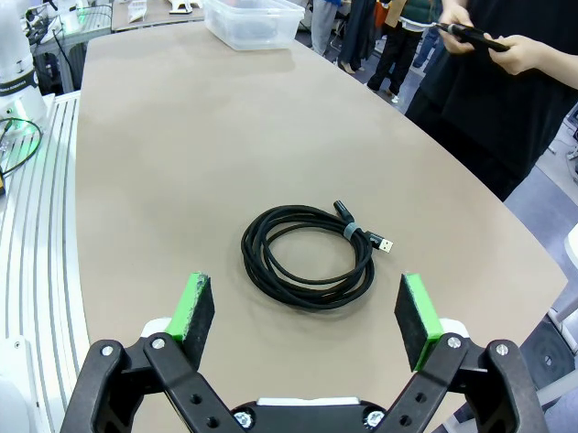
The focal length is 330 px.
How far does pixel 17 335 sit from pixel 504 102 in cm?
93.3

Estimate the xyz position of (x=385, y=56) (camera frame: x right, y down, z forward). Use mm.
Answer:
(880, -1478, 2700)

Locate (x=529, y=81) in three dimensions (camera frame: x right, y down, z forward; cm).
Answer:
(45.7, -26.0, 47.0)

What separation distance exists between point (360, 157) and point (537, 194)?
2.546m

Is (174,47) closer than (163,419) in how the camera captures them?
No

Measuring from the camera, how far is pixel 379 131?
0.558 meters

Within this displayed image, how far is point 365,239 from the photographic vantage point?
0.344 metres

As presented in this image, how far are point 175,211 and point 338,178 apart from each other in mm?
219

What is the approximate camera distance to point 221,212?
37.7 cm

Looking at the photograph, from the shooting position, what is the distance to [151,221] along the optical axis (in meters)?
0.352

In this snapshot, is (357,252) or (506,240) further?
(506,240)

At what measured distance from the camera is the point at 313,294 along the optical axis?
29.8cm

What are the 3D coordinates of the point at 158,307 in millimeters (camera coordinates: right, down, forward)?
(-122, 84, 284)

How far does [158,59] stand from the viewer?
0.693 metres

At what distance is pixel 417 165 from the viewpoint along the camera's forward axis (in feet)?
1.645

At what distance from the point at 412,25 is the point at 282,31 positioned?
7.148 feet

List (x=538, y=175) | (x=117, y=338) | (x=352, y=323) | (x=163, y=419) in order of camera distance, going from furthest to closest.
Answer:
(x=538, y=175) > (x=352, y=323) > (x=117, y=338) > (x=163, y=419)

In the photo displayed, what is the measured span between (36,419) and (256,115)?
576mm

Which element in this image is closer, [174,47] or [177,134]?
[177,134]

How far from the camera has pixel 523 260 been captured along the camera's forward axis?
15.29 inches

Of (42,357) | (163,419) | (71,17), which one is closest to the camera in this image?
(163,419)

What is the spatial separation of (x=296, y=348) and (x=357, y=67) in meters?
3.556

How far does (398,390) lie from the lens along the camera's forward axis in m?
0.255
